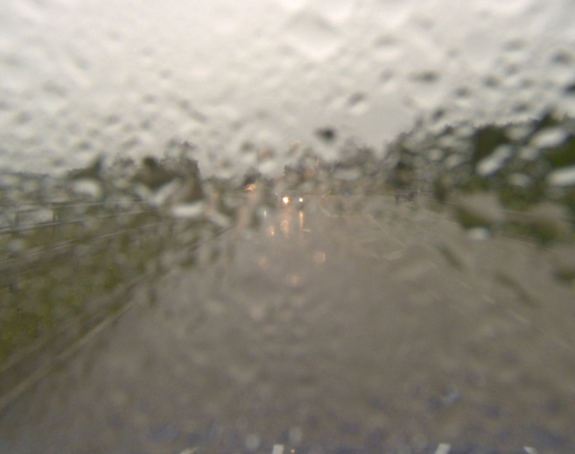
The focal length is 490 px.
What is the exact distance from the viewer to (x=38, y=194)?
69954 millimetres

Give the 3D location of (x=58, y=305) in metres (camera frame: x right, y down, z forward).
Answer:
(-3.15, 1.07, 6.73)

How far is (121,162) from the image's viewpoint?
66.0m

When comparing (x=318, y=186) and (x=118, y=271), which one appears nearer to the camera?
(x=118, y=271)

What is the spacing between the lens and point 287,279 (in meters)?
9.20

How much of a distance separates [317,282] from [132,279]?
3.34 metres

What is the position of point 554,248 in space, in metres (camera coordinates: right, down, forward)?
(7.53, 0.58, 14.07)

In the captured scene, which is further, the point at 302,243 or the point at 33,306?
the point at 302,243

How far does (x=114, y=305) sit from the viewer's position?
720 cm

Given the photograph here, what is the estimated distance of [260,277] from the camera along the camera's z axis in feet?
32.1

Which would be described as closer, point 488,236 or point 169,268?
point 169,268

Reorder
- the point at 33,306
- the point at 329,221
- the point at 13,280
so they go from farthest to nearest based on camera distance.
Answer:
1. the point at 329,221
2. the point at 33,306
3. the point at 13,280

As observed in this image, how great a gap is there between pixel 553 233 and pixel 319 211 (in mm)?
20325

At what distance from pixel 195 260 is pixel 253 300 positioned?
5.04 metres

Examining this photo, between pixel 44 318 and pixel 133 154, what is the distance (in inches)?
2563

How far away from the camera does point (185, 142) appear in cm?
5028

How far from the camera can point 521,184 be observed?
49.9 m

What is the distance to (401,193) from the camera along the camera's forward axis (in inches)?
2119

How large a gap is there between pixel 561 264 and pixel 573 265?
9.8 inches

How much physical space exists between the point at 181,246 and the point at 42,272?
6.85 meters

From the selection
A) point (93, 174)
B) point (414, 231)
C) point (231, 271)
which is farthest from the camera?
point (93, 174)

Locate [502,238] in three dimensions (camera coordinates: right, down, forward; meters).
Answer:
(7.52, 0.37, 17.42)

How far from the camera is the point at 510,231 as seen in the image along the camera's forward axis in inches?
717
